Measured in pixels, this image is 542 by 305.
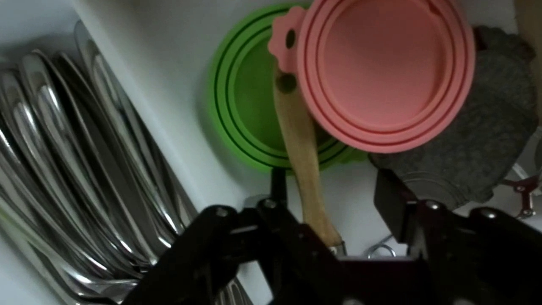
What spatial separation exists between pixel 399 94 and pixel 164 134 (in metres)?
0.108

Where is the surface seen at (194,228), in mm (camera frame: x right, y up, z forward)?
(-27, -26, 106)

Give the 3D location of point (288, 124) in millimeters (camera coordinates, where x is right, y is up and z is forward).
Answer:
(8, 15, 162)

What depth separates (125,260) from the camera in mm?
177

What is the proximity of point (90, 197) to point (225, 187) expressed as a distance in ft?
0.228

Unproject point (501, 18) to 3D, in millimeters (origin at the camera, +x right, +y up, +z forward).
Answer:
(121, 72, 166)

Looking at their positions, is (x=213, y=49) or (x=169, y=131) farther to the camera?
(x=213, y=49)

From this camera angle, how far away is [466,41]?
0.456 ft

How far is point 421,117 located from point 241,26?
97mm

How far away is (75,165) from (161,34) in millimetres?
81

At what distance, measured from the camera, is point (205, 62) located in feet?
0.544

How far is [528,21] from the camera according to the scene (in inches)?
6.46

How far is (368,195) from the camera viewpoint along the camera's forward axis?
0.626 ft

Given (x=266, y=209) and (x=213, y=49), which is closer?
(x=266, y=209)

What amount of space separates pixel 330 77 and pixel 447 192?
0.105m

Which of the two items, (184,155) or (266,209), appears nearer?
(266,209)

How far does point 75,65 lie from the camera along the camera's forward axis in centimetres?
15.6

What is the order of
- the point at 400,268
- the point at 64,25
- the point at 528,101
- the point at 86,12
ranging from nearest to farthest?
the point at 400,268, the point at 86,12, the point at 64,25, the point at 528,101

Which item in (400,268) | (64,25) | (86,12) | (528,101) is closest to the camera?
(400,268)

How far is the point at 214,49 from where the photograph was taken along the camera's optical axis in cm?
16.5

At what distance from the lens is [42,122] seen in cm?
15.4

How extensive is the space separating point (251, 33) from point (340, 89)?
0.055 meters

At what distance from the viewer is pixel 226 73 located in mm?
162
